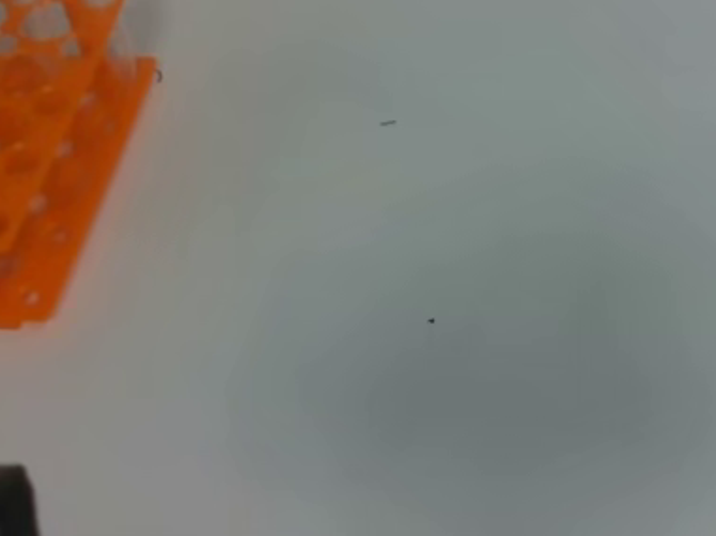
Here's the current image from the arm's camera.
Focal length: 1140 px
depth reading for the point at (656, 12) (centimeters)	45.5
the point at (358, 258) z-depth (centimeters)	37.7
depth order the point at (639, 32) vs the point at (294, 446) - farther	point at (639, 32)
depth to the point at (265, 158) (centimeters)	40.9
point-to-point distance the point at (358, 258)–the point at (639, 32) (centimeters)	16.0
the point at (265, 89) distance to camera (centimeters)	43.4
the point at (66, 160) distance from viewpoint (centimeters)	40.3
